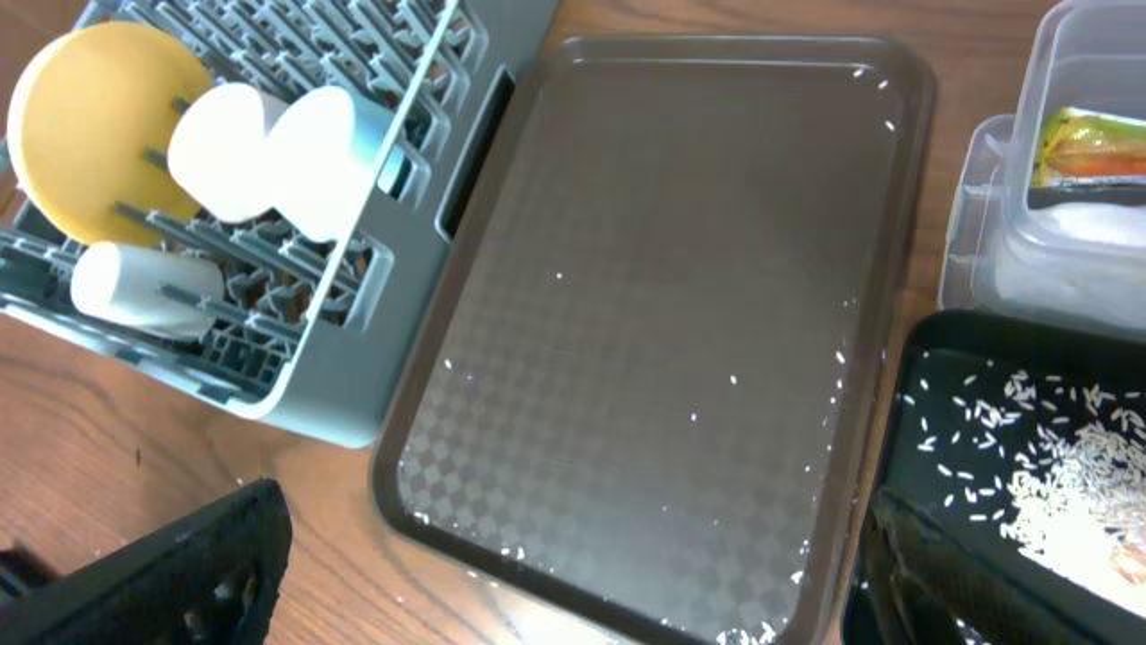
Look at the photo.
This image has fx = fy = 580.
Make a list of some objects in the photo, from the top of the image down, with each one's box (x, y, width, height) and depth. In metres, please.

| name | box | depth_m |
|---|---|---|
| gray dish rack | [0, 0, 557, 448] | 0.358 |
| clear plastic container | [940, 0, 206, 337] | 0.305 |
| yellow plate | [7, 22, 204, 223] | 0.432 |
| brown plastic tray | [372, 36, 561, 607] | 0.372 |
| white cup | [167, 82, 121, 142] | 0.453 |
| white cup | [267, 86, 138, 156] | 0.398 |
| white cup | [70, 242, 154, 98] | 0.431 |
| black tray | [843, 312, 303, 333] | 0.306 |

